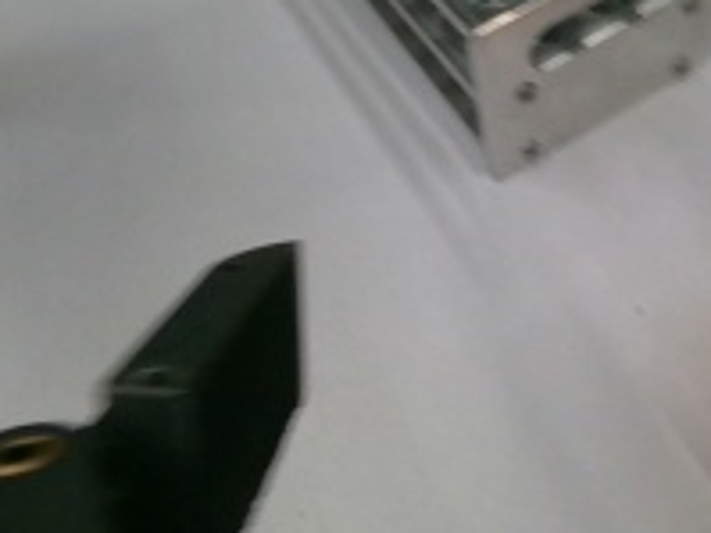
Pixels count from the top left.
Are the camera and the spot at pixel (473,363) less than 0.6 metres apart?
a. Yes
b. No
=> a.
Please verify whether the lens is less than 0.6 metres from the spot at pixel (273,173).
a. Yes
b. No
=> a.
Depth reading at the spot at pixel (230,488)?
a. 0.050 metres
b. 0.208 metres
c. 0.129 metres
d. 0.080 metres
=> d.
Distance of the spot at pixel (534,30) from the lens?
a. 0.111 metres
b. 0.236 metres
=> b.
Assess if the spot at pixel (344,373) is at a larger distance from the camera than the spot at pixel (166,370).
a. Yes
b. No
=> a.
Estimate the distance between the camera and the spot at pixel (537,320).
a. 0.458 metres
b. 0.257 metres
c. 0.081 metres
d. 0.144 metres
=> b.
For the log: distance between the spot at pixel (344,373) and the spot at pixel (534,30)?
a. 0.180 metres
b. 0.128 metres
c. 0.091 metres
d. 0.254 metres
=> b.
